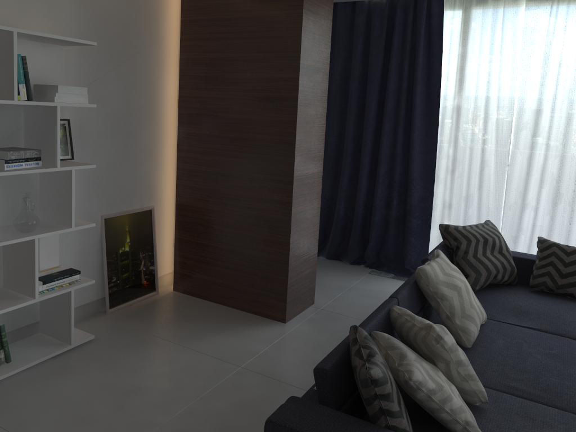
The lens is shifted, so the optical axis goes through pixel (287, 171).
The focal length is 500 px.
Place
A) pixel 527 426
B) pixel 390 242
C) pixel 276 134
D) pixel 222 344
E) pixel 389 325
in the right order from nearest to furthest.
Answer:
1. pixel 527 426
2. pixel 389 325
3. pixel 222 344
4. pixel 276 134
5. pixel 390 242

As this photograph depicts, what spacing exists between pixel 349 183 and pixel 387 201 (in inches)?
16.6

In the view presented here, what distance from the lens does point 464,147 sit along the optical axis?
4468 mm

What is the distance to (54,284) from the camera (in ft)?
9.41

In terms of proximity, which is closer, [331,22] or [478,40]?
[331,22]

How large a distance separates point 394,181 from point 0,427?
3.53 metres

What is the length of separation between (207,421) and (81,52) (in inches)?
90.7

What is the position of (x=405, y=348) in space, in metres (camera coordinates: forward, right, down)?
(1.93, 0.46, 0.69)

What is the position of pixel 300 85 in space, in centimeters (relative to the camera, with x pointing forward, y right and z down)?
(330, 8, -57)

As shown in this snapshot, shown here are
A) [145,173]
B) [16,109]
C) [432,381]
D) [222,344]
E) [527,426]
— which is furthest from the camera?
[145,173]

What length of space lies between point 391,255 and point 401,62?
1.83 metres

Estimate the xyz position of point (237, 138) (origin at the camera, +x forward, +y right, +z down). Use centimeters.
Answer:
(357, -37, -24)

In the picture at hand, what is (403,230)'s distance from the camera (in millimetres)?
4751

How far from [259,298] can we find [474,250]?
1552 mm

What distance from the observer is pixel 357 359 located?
5.61 feet

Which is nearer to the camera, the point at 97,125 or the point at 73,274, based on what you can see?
the point at 73,274

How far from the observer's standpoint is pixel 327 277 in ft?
14.8

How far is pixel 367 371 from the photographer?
1552mm

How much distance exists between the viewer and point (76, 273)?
2.98 metres

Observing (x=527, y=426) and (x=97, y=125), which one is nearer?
(x=527, y=426)

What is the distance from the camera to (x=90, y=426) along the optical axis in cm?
228

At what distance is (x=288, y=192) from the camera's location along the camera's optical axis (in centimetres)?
339

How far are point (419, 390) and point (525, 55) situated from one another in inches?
132
